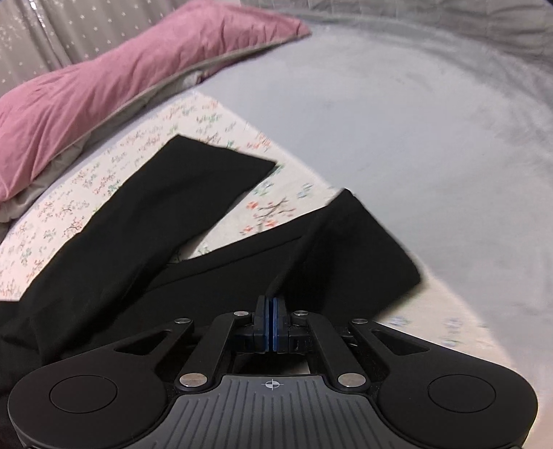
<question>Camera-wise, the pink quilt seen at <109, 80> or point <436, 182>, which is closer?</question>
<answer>point <436, 182></answer>
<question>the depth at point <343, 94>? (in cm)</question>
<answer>39.1</answer>
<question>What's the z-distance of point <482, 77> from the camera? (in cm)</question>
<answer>36.1</answer>
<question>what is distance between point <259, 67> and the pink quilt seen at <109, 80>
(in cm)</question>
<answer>36.2</answer>
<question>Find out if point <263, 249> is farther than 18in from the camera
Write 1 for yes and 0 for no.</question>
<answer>0</answer>
